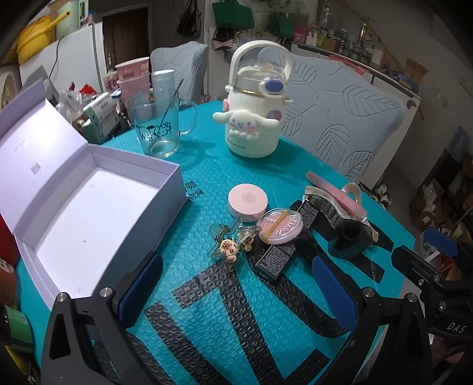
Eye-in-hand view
Prompt: Width of the pink round jar please. Roughly is fine.
Response: 5 cm

Prompt: Depth reading at the blush compact? Roughly is fine.
Response: 19 cm

Prompt: Which is more close to camera, the open white box or the charm?
Response: The charm

Prompt: checking depth order, the teal mat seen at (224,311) or the cream cartoon bottle nearer the camera?
Response: The teal mat

Prompt: Which is further off, the black carton or the pink round jar?
Response: The pink round jar

